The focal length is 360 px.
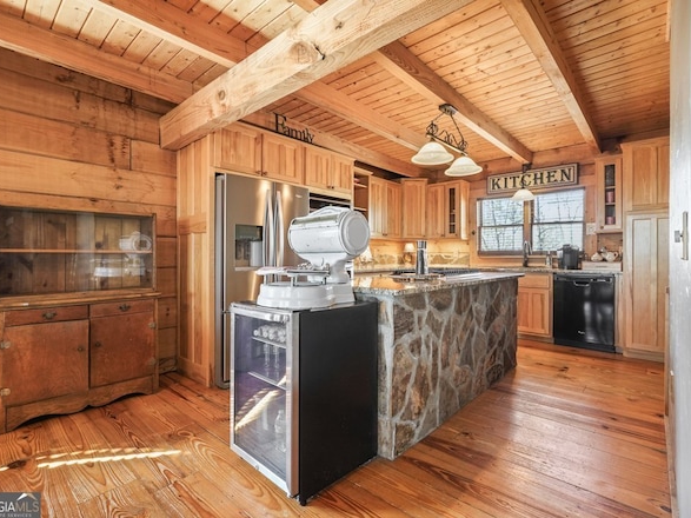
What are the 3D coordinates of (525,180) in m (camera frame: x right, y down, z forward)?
(2.74, -1.19, 5.60)

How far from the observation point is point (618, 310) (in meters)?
4.29

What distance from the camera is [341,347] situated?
185 centimetres

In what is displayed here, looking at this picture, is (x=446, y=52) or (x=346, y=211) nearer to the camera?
(x=346, y=211)

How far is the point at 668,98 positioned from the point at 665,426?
3.19m

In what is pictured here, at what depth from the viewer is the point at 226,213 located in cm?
312

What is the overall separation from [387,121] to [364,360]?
3.05 meters

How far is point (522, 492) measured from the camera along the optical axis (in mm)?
1784

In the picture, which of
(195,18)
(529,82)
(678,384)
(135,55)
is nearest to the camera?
(678,384)

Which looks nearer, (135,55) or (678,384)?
(678,384)

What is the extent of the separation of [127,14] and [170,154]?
62.5 inches

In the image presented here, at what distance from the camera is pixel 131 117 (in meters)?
3.27

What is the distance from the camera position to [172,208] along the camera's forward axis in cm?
356

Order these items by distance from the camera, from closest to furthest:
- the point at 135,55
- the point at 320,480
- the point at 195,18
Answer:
the point at 320,480, the point at 195,18, the point at 135,55

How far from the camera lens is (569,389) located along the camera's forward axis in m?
3.17

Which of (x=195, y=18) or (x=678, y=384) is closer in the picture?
(x=678, y=384)

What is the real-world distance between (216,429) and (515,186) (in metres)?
5.30

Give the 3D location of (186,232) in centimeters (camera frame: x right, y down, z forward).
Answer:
(-151, -25, 343)

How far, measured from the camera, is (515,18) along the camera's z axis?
2.20m

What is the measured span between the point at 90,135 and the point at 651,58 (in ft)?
15.1

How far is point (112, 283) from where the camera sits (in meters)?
3.15

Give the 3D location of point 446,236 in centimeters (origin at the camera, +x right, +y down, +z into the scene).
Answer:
(169, -38, 613)

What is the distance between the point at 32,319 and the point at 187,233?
135 cm
